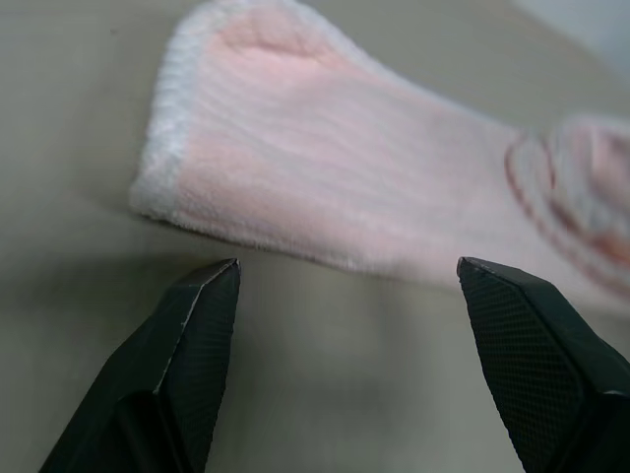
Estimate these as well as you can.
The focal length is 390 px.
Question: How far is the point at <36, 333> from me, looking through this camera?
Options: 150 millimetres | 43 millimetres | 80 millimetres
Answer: 80 millimetres

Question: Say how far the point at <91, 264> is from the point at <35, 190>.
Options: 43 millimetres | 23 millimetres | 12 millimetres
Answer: 23 millimetres

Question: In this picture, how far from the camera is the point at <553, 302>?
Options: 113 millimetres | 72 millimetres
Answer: 72 millimetres

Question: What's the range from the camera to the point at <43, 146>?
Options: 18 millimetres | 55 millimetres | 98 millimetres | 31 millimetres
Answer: 98 millimetres

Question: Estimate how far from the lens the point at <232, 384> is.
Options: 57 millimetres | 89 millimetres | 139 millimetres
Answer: 89 millimetres

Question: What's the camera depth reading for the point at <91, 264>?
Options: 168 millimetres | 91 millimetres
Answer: 91 millimetres

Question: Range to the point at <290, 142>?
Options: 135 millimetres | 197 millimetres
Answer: 135 millimetres

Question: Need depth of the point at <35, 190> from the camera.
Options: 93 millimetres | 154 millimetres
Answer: 93 millimetres

